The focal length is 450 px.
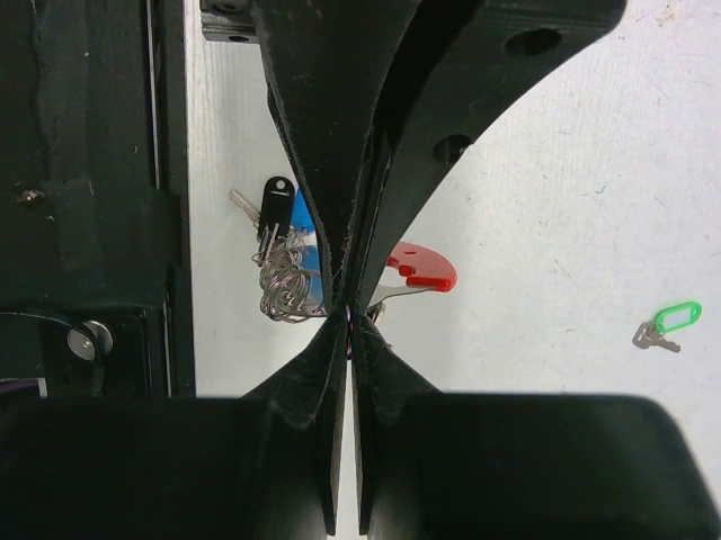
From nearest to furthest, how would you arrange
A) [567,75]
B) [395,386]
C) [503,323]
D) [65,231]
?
[395,386] < [65,231] < [567,75] < [503,323]

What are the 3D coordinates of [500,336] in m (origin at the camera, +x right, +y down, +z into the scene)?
(0.121, 0.058, 0.377)

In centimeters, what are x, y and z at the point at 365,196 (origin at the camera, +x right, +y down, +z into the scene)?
(0.2, -1.7, 10.7)

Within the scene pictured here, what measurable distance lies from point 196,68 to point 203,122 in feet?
0.115

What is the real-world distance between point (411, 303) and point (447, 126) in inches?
10.94

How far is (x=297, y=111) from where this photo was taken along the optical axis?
7.8 cm

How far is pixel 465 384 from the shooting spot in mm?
383

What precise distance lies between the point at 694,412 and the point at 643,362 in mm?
88

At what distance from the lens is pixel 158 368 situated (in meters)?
0.337

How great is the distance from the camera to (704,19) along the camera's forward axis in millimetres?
337

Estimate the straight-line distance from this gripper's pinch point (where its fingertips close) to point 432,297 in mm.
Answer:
218

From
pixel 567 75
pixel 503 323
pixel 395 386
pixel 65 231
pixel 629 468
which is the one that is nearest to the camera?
pixel 629 468

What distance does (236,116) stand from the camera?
0.306 metres

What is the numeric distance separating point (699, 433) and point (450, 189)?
365mm

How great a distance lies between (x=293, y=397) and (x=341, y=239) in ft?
0.165

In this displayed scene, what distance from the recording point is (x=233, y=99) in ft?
0.994

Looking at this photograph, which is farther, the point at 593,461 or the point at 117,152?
the point at 117,152

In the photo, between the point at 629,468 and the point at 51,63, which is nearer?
the point at 629,468

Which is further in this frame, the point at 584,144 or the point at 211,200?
the point at 584,144

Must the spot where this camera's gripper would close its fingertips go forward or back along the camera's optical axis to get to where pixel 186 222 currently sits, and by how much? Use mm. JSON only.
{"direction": "forward", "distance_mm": 172}

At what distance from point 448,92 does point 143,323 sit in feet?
1.016

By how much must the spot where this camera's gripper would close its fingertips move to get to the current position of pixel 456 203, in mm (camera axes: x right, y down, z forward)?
(79, -69, 193)

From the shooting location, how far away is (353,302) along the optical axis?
0.467 feet

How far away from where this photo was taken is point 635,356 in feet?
1.323

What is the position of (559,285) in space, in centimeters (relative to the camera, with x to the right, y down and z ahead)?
(17.0, 1.4, 37.3)

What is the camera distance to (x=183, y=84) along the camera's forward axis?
29.8cm

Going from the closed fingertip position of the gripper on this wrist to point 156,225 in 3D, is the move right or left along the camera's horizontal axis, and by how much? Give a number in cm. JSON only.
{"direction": "left", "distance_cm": 14.2}
